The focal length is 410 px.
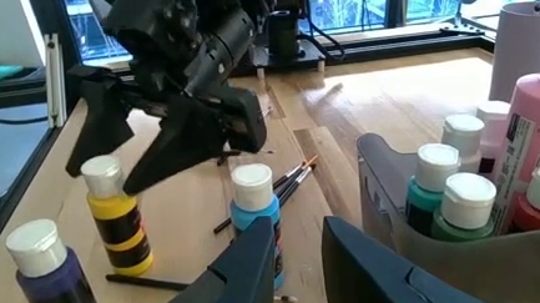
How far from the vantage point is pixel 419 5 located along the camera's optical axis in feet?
11.42

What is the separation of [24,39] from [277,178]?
3646 millimetres

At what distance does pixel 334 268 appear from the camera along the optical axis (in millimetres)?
89

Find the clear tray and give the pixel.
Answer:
(395, 191)

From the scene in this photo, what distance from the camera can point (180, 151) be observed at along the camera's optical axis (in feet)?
1.00

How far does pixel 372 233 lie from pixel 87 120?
253mm

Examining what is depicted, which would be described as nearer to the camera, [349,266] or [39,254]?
[349,266]

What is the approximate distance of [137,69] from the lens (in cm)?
32.5

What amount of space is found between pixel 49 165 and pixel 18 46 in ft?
11.39

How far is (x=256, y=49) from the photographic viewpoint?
73.6 cm

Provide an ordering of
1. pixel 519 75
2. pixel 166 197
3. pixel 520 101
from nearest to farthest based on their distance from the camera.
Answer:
1. pixel 520 101
2. pixel 166 197
3. pixel 519 75

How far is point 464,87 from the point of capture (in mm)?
613

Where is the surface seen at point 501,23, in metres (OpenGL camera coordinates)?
(0.275, 0.152, -0.481)

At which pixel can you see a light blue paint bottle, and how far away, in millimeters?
(255, 205), 262 millimeters

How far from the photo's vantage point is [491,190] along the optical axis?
234mm

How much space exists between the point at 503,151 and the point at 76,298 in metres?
0.30

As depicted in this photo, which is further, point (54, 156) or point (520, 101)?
point (54, 156)

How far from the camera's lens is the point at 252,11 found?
39.3cm

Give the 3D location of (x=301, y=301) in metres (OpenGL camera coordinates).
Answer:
(0.023, -0.111, -0.295)
